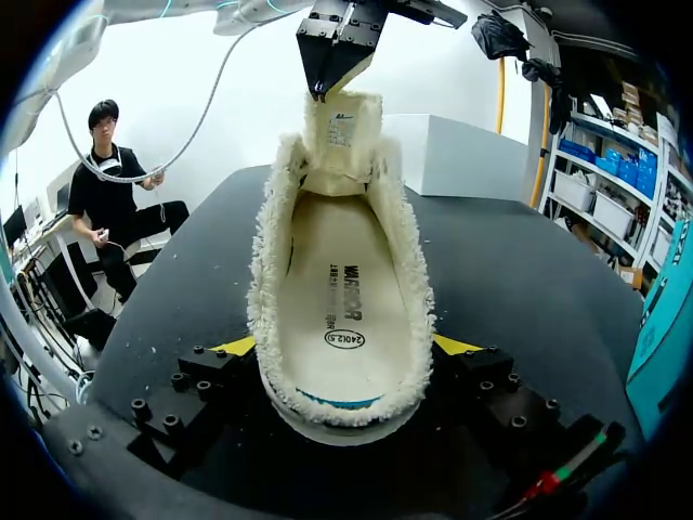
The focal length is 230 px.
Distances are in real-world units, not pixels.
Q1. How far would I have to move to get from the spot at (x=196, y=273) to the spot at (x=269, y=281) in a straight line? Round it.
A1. 0.13 metres

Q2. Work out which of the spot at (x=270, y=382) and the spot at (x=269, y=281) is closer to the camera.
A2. the spot at (x=270, y=382)

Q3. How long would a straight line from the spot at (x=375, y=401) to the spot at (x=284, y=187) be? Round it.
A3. 0.10 metres

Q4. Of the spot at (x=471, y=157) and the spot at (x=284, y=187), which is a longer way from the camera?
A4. the spot at (x=471, y=157)

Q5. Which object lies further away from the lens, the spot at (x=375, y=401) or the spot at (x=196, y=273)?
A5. the spot at (x=196, y=273)

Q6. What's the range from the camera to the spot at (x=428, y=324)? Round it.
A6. 0.09 metres

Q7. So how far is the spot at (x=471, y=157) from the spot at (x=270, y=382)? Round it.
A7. 0.44 metres

